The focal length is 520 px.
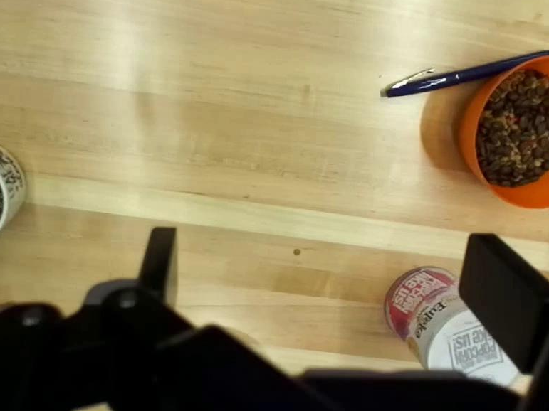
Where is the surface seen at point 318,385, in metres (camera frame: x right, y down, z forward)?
(0.007, 0.030, 0.089)

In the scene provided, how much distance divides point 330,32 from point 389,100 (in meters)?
0.076

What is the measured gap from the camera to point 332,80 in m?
0.435

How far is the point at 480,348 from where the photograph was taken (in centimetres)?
41.2

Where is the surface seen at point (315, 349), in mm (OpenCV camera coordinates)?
(37, 133, 491)

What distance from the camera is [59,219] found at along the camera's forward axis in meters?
0.429

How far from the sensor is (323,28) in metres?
0.425

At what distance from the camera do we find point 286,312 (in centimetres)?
47.8

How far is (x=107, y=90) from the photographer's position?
0.411 metres

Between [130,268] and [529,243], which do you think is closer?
[130,268]

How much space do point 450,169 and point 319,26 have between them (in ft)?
0.551

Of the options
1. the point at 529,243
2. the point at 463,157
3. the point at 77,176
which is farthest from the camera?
the point at 529,243

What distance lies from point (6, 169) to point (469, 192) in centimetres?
38.5

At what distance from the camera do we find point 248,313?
473mm

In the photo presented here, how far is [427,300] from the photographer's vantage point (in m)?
0.436

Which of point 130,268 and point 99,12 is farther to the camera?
point 130,268

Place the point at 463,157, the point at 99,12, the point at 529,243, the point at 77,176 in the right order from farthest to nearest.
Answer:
the point at 529,243, the point at 463,157, the point at 77,176, the point at 99,12

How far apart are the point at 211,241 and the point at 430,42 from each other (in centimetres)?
24.7

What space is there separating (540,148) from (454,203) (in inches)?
3.19

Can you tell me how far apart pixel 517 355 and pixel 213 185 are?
1.077ft

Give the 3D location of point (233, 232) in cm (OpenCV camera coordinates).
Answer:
(-3.6, 2.4, 45.4)

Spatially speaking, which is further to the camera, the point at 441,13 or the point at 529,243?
the point at 529,243

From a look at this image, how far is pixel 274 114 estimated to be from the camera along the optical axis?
435 millimetres
